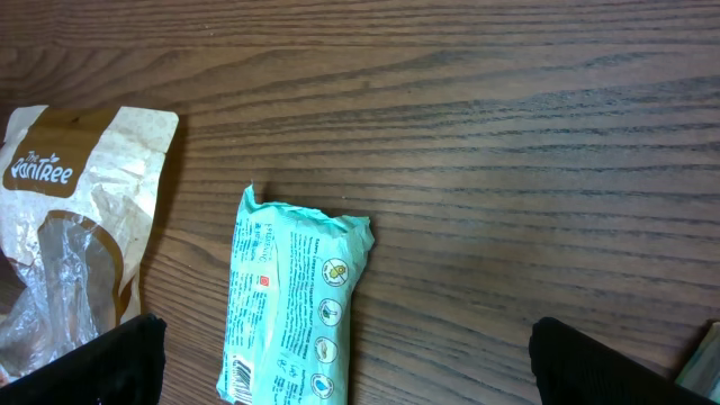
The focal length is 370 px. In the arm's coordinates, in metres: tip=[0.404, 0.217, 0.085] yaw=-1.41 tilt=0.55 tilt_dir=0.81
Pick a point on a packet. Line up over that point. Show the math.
Packet: at (294, 304)
Spot straight below the gripper: (421, 272)
Error right in the image ~ -0.057 m
Error up in the image ~ -0.016 m
Image right, in the arm's axes = (cos(yaw), sin(yaw)) = (cos(-1.41), sin(-1.41)) = (0.160, -0.987)
Image up, in the arm's axes = (-sin(yaw), cos(yaw)) = (0.987, 0.160)
Move = error right * image right + error up * image up = -0.057 * (0.160, -0.987) + (-0.016) * (0.987, 0.160) = (-0.025, 0.054) m
New position = tip + move = (0.404, 0.217) + (-0.025, 0.054) = (0.379, 0.271) m
Length of the move = sqrt((-0.025)**2 + 0.054**2) = 0.060 m
Lined up to begin with (within 0.02 m)? 0.060 >= 0.02, so no
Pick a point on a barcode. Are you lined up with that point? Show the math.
Barcode: at (240, 377)
Spot straight below the gripper: (421, 272)
Error right in the image ~ -0.092 m
Error up in the image ~ -0.059 m
Image right, in the arm's axes = (cos(yaw), sin(yaw)) = (cos(-1.41), sin(-1.41)) = (0.160, -0.987)
Image up, in the arm's axes = (-sin(yaw), cos(yaw)) = (0.987, 0.160)
Move = error right * image right + error up * image up = -0.092 * (0.160, -0.987) + (-0.059) * (0.987, 0.160) = (-0.073, 0.081) m
New position = tip + move = (0.404, 0.217) + (-0.073, 0.081) = (0.331, 0.298) m
Length of the move = sqrt((-0.073)**2 + 0.081**2) = 0.109 m
Lined up (within 0.02 m)? 0.109 >= 0.02, so no
